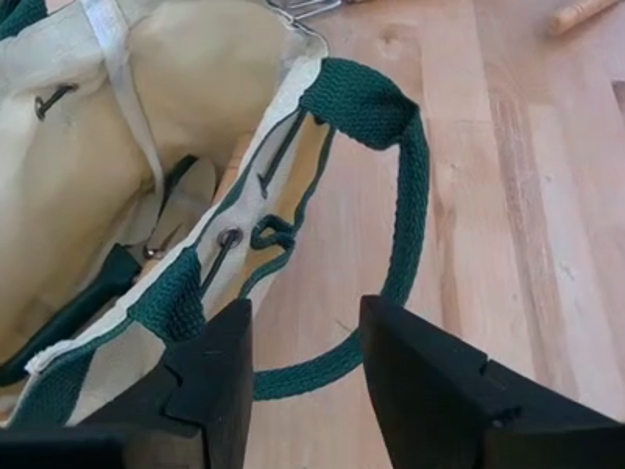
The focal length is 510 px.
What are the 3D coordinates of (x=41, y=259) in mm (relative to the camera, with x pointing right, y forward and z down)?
(-127, 223, 12)

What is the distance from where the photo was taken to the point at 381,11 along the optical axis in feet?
1.37

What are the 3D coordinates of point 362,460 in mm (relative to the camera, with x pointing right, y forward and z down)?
(24, 254, 112)

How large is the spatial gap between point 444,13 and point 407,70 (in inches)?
3.05

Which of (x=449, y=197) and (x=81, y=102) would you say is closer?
(x=81, y=102)

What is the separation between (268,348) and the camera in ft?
0.90

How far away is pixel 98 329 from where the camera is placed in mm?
133

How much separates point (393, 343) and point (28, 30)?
18.2 cm

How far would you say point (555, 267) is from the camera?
1.049 feet

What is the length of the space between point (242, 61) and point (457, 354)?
0.615 feet

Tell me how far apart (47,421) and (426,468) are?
10.1 centimetres

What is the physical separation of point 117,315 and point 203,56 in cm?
13.6

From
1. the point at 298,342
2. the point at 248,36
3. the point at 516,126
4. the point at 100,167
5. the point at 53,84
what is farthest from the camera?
the point at 516,126

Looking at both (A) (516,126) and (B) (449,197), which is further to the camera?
(A) (516,126)

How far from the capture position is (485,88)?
0.39 m

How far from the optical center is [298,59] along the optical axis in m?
0.20

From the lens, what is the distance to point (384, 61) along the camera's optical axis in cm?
39.0

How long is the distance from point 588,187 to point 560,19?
14.4cm

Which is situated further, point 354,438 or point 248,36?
point 354,438

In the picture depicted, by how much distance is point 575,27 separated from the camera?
0.43 metres

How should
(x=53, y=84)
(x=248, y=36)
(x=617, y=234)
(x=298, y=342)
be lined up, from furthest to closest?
(x=617, y=234)
(x=298, y=342)
(x=248, y=36)
(x=53, y=84)

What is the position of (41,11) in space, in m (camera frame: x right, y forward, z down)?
(-0.106, 0.183, -0.087)

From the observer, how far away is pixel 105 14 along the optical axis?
0.643 feet
